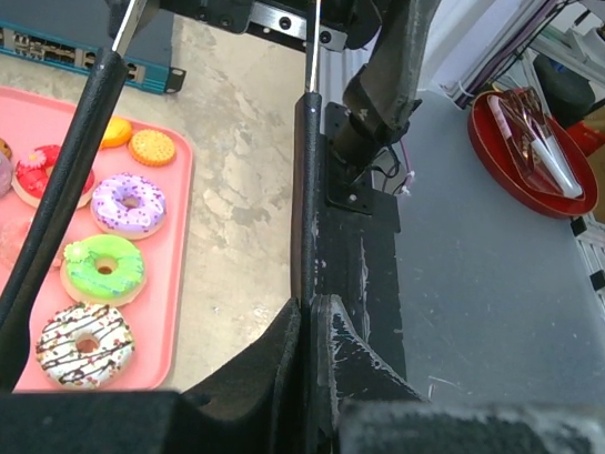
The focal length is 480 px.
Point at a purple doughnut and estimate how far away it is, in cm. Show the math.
Location: (128, 202)
Edge pixels: (95, 187), (161, 220)
Apparent span = sqrt((161 - 95)^2 + (220 - 187)^2) = 74 px
Actual span: about 6.7 cm
Distance from the camera = focal length * actual span / apparent span = 480 * 6.7 / 74 = 43.5 cm
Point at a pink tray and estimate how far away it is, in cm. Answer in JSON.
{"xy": [10, 113], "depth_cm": 47.9}
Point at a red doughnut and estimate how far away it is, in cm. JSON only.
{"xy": [33, 165], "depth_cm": 42.6}
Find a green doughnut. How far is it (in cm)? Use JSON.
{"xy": [102, 249], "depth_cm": 41.9}
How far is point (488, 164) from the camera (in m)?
0.838
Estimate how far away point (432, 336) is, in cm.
57.5
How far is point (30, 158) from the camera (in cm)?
42.9
